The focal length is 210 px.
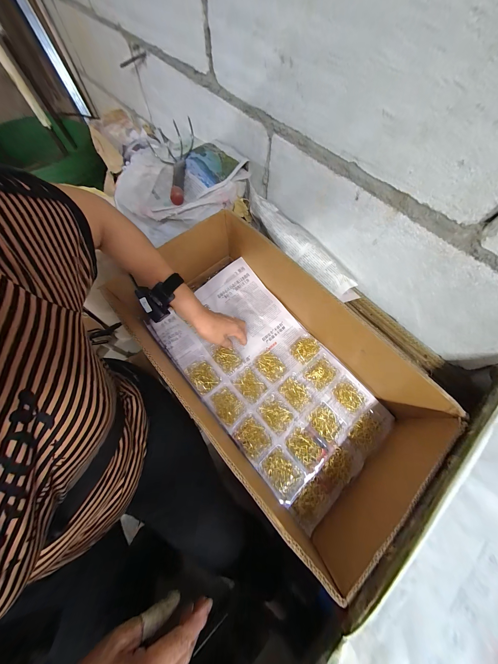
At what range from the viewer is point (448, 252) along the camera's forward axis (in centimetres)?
33.4

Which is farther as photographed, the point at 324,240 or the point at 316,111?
the point at 324,240

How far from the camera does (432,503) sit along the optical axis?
28.1 cm

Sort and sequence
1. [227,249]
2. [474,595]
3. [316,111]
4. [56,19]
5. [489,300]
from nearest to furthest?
[474,595], [489,300], [316,111], [227,249], [56,19]

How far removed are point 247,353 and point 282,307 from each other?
0.156m

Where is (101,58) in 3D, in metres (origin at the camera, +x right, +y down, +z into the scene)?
(-0.553, -1.024, 0.795)

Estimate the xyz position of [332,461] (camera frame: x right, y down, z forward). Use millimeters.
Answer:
(168, 261, 429)

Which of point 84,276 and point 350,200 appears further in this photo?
point 350,200

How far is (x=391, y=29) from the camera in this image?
0.250 metres

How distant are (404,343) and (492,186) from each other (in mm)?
295

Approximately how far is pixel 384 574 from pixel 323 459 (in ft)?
0.589

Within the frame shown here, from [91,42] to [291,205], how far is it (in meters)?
1.058

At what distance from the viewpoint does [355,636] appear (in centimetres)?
23.1

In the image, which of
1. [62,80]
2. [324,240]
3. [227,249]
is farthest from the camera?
[62,80]

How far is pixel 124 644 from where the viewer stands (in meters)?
0.206

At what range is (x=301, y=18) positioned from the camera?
30.2 cm

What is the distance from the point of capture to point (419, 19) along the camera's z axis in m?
0.230

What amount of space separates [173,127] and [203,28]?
34.4cm

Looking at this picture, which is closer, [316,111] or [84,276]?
[84,276]

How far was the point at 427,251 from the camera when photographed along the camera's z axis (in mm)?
357

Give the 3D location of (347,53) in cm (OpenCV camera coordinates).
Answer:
(13.7, -38.7, 29.5)

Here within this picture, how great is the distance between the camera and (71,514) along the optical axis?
0.286 meters

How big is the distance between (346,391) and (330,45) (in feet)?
1.906
